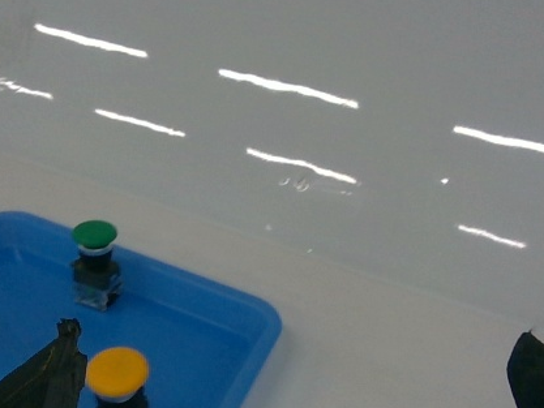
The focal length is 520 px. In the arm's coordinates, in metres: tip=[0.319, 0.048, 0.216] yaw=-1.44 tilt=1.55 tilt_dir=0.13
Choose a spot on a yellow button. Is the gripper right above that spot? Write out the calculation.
Yellow button: at (116, 400)
Going straight down, the gripper lands: below the picture
Offset right in the picture ~ -0.066 m
Offset up in the picture ~ 0.140 m
Picture right, in the arm's axes = (cos(yaw), sin(yaw)) = (cos(-1.44), sin(-1.44)) = (0.130, -0.991)
Picture up, in the arm's axes = (-sin(yaw), cos(yaw)) = (0.991, 0.130)
Move = offset right * picture right + offset up * picture up = -0.066 * (0.130, -0.991) + 0.140 * (0.991, 0.130) = (0.130, 0.084) m
Target = tip + move = (0.319, 0.048) + (0.130, 0.084) = (0.449, 0.132) m
Length of the move = sqrt(0.130**2 + 0.084**2) = 0.155 m
Lined up (within 0.02 m)? 0.155 >= 0.02, so no
